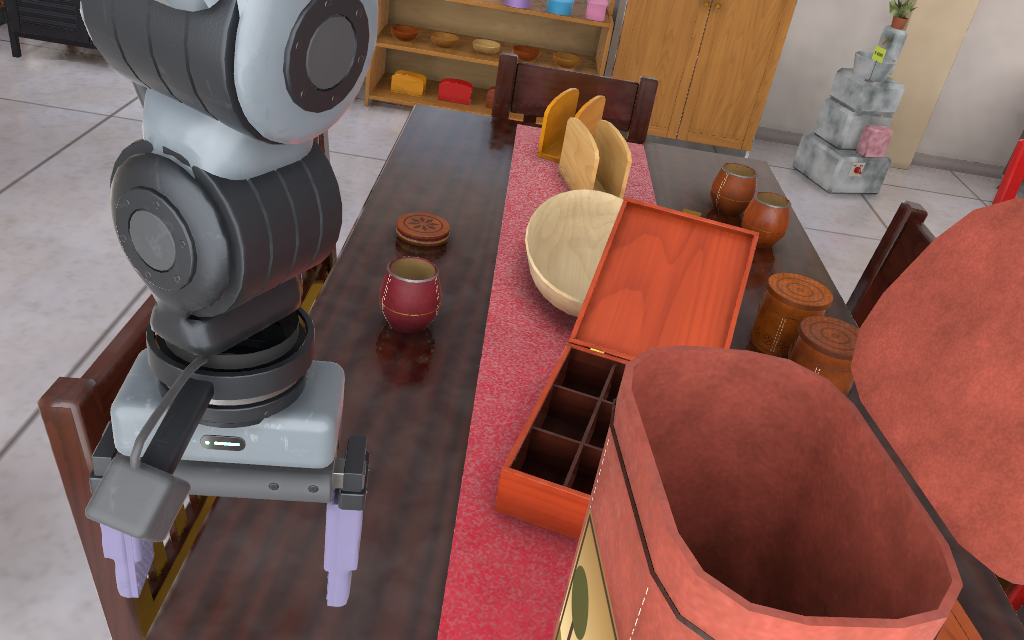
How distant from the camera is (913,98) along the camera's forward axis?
438.4 cm

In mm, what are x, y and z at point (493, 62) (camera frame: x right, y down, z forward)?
(-88, -1228, 4021)

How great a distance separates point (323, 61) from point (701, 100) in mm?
4158

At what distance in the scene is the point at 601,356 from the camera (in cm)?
108.4

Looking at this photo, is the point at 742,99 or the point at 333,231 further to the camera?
the point at 742,99

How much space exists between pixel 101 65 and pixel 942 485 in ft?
14.70

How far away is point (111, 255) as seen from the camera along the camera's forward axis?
2.66 meters

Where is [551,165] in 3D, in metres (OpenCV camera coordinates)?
(0.083, -0.326, 1.782)

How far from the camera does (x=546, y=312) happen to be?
4.170ft

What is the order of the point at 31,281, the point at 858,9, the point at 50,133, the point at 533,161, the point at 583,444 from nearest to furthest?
the point at 583,444
the point at 533,161
the point at 31,281
the point at 50,133
the point at 858,9

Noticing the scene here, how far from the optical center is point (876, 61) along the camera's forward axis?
3.84 meters

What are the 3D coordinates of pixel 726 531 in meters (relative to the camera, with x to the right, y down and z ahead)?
(0.163, 0.160, 0.640)

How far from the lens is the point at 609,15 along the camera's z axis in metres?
4.04

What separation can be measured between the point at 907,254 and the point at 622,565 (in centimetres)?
126.4

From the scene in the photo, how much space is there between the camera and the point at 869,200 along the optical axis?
410.0 cm

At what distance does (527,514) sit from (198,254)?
647mm

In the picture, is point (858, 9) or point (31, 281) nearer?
point (31, 281)

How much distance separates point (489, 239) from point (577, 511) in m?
0.68

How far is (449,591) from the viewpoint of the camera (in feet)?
2.65

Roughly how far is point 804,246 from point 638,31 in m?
2.70

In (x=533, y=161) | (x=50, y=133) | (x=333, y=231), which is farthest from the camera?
(x=50, y=133)

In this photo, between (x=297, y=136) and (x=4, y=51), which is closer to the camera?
(x=297, y=136)

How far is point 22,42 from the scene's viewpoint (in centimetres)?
421.8
